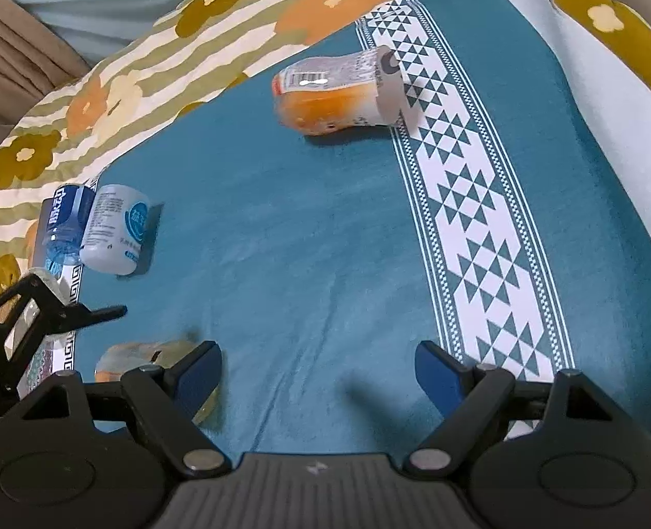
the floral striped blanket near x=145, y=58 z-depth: 0.934 m
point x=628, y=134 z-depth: 0.138 m
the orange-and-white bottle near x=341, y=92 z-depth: 0.231 m
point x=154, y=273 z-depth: 0.334 m
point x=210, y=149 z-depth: 0.357 m
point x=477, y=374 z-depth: 0.098 m
